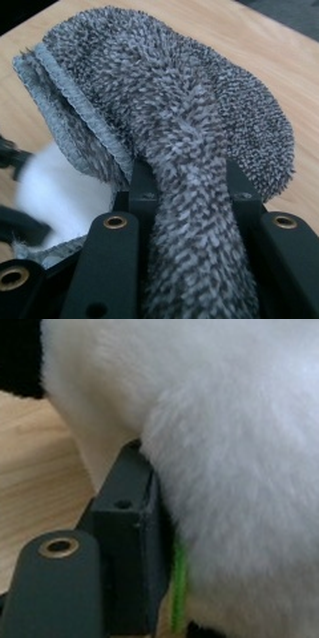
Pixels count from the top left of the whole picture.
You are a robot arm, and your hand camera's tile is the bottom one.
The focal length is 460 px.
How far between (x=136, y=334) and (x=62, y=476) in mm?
80

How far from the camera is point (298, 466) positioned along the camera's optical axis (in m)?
0.09

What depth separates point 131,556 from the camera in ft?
0.25

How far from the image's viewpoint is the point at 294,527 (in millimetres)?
92

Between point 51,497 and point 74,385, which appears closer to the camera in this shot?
point 74,385

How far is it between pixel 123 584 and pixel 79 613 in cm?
2.0

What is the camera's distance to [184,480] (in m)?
0.10

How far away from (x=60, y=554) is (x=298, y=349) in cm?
6.0

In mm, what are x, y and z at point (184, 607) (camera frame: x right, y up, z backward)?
(6, -30, -109)

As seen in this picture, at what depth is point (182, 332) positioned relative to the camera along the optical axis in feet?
0.32

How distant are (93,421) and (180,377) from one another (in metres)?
0.04

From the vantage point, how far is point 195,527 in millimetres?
97

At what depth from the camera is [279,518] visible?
0.09 meters

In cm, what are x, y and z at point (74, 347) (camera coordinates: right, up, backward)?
(-2.1, 3.2, -11.6)

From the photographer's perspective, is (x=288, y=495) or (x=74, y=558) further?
(x=288, y=495)

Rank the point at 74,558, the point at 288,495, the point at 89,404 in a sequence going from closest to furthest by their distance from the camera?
the point at 74,558 → the point at 288,495 → the point at 89,404

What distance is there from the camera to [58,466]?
17.2cm

